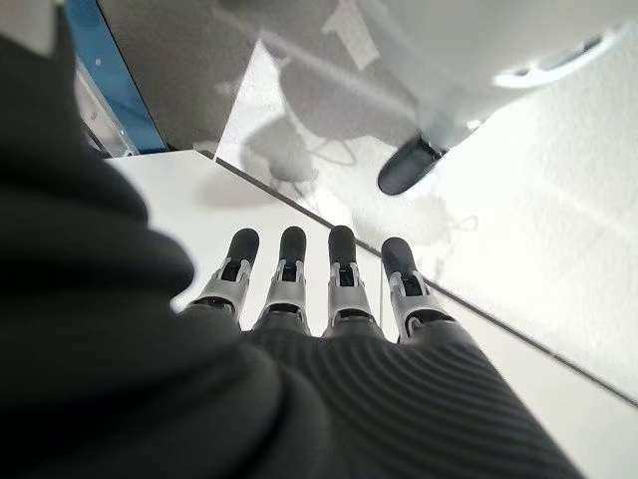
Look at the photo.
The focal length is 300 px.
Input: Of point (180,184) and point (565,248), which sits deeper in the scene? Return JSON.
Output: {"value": "point (565,248)"}
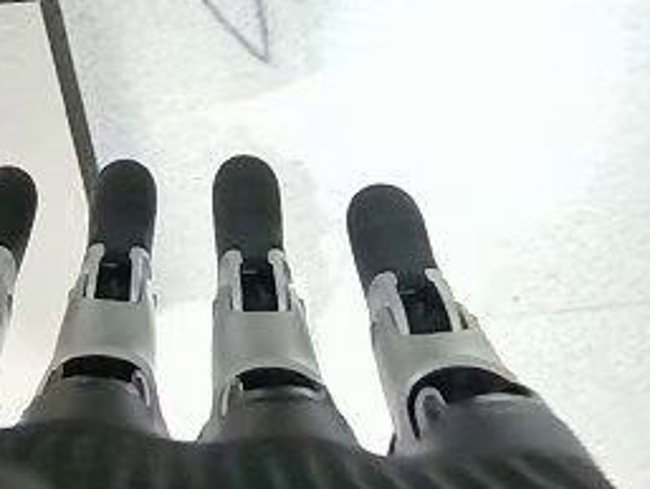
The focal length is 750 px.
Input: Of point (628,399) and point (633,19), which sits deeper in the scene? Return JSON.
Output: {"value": "point (628,399)"}
